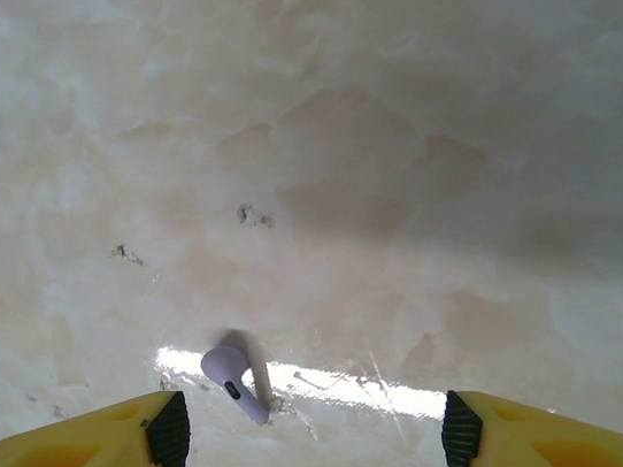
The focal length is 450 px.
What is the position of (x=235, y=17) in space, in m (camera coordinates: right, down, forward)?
(-0.025, -0.071, 0.150)

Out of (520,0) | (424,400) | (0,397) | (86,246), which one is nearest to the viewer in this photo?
(520,0)

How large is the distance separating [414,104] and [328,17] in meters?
0.039

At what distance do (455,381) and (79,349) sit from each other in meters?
0.147

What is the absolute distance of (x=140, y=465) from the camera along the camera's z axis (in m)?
0.070

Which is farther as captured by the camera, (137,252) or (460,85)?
(137,252)

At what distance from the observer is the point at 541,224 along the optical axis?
0.449 feet

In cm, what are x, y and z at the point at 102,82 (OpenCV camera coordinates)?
(-7.6, -5.5, 16.5)

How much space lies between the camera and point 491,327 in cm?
14.4

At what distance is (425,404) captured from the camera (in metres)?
0.153

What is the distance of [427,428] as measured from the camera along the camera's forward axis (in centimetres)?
15.4

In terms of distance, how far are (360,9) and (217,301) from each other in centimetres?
11.0

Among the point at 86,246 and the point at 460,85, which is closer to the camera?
the point at 460,85

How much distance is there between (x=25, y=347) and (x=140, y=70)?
0.126 metres

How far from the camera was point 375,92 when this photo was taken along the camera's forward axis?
143 millimetres

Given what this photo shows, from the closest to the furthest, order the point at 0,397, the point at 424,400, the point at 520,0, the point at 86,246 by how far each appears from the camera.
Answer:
the point at 520,0
the point at 424,400
the point at 86,246
the point at 0,397

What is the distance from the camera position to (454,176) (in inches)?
5.54

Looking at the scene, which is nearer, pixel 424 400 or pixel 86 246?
pixel 424 400

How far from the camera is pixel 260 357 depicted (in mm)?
165

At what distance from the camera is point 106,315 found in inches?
7.04

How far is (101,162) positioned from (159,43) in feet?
0.160

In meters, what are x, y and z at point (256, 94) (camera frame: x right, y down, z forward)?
(-0.018, -0.046, 0.152)

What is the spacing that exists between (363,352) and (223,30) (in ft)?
0.390
